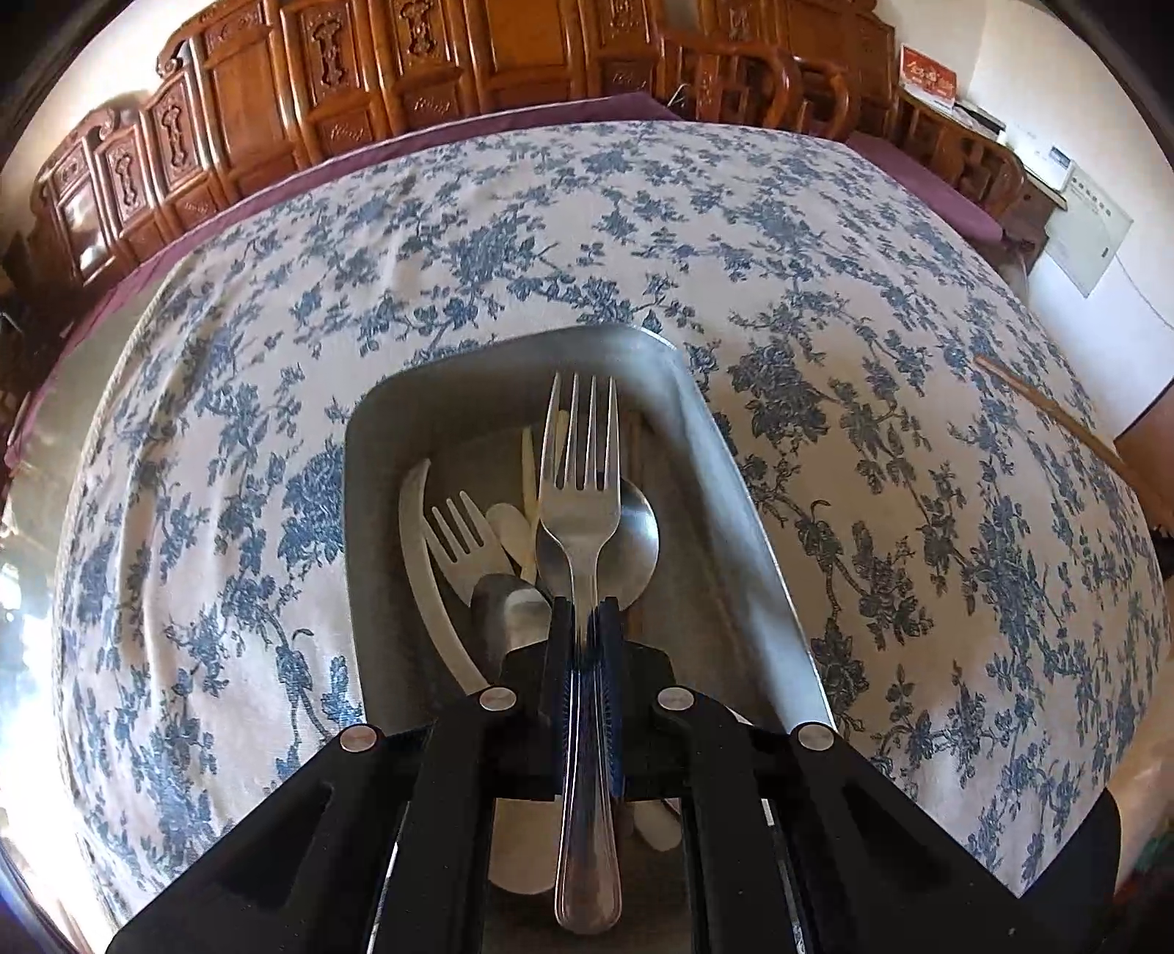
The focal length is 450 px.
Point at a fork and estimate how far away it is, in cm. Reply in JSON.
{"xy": [467, 561], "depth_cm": 16.1}
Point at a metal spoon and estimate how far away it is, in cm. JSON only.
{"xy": [629, 555], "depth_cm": 14.9}
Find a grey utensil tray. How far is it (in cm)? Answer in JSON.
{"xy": [715, 604], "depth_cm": 16.8}
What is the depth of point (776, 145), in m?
0.41
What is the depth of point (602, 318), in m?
0.24
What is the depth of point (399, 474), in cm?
17.0
